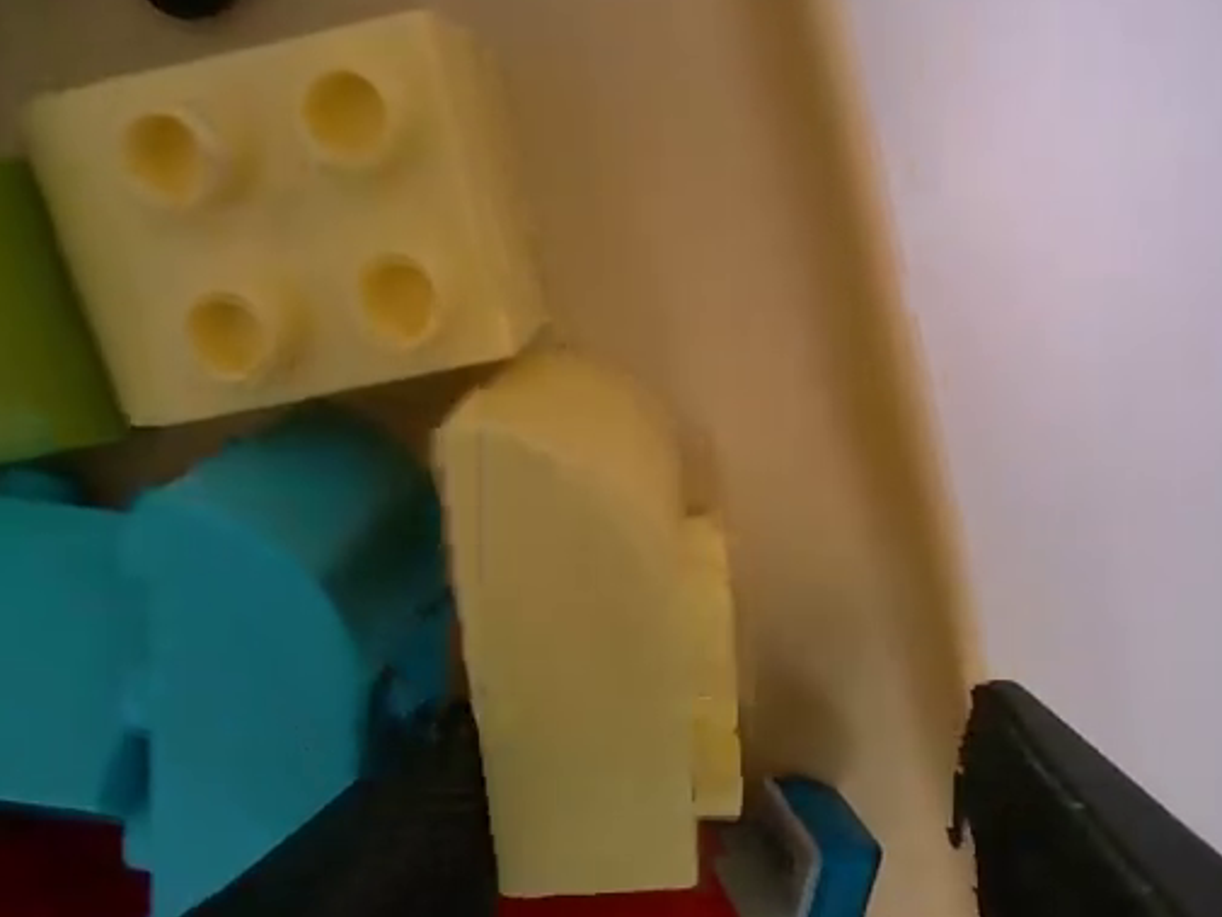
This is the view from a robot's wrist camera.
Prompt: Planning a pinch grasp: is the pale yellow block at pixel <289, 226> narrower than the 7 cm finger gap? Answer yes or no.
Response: yes

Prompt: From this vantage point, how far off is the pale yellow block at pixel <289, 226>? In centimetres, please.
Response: 8.6 cm

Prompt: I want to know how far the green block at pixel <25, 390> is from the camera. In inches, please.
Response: 3.6 in

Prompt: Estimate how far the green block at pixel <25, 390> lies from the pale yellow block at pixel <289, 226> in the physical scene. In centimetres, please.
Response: 3.2 cm

